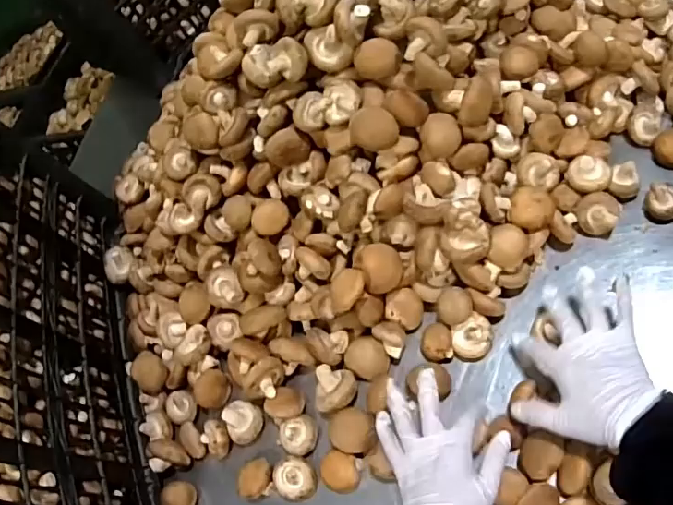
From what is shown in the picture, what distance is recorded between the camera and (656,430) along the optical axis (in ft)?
1.084

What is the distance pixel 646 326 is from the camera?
0.477 metres

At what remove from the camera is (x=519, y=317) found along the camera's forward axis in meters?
0.533

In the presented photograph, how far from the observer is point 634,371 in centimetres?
39.3

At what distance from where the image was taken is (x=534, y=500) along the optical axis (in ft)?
1.359

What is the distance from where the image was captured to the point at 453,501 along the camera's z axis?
41.6 centimetres

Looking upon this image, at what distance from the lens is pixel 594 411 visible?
14.80 inches

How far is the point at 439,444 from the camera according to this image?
1.491 ft

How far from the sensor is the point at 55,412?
51.3cm
